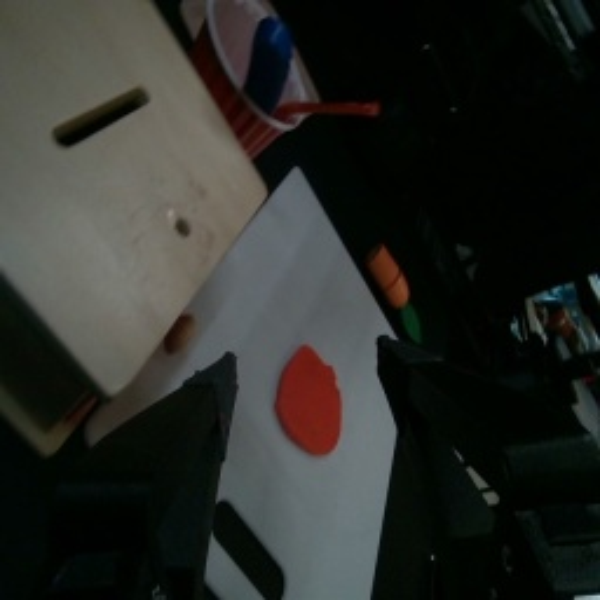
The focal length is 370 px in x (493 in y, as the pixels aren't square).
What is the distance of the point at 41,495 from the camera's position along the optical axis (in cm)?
19.0

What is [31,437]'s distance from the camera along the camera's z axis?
0.188m

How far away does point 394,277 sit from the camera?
1.430 ft
